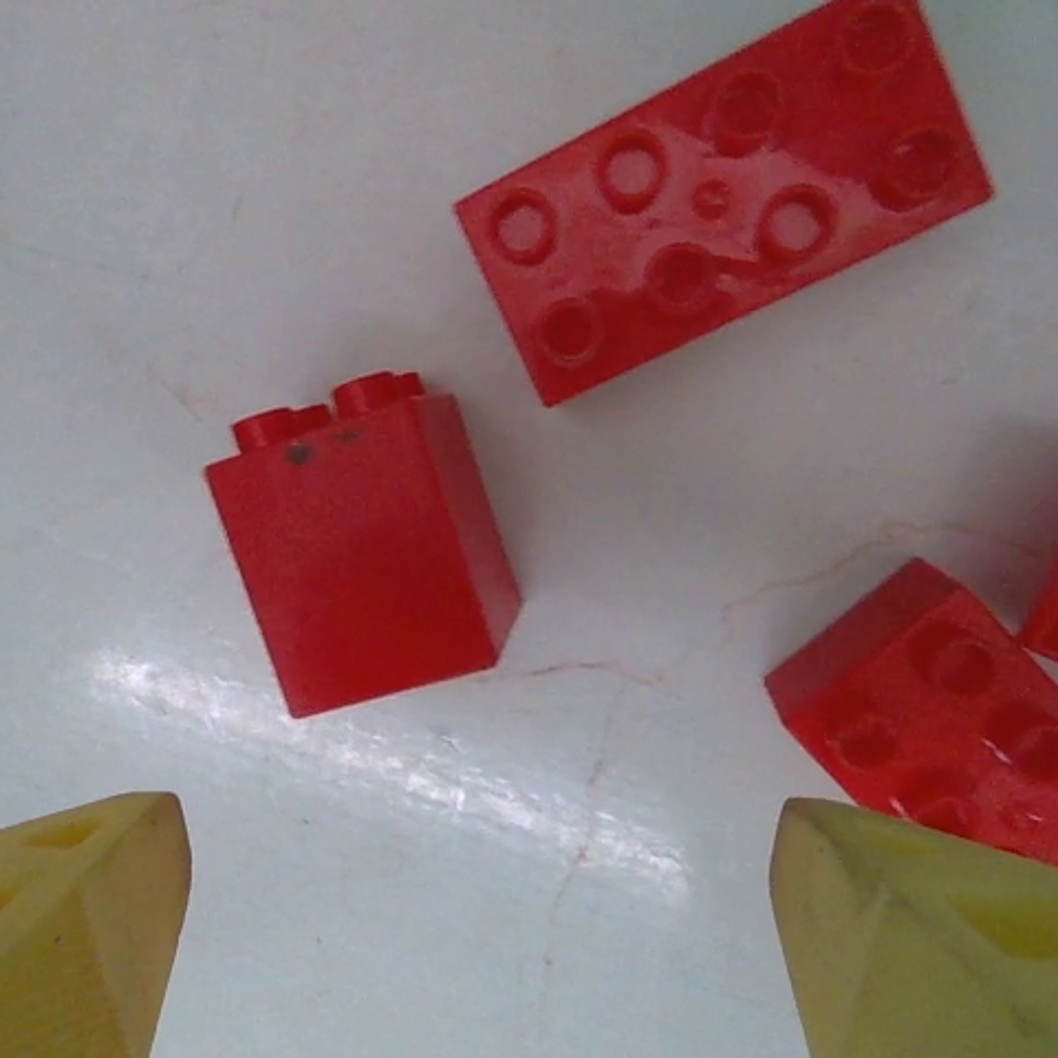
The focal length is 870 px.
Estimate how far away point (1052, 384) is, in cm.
12.8
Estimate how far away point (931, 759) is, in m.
0.121
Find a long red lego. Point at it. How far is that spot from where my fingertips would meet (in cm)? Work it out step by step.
Where the fingertips would meet: at (482, 838), depth ~ 9.4 cm
Long red lego: at (818, 144), depth ~ 11.0 cm
Forward = object depth - fingertip depth = 11.0 - 9.4 = 1.6 cm
Right of the fingertips ~ 4.3 cm
Down from the fingertips ~ -8.3 cm
Straight-line distance = sqrt(forward**2 + right**2 + down**2) = sqrt(1.6**2 + 4.3**2 + (-8.3)**2) = 9.5 cm
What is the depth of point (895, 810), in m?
0.123
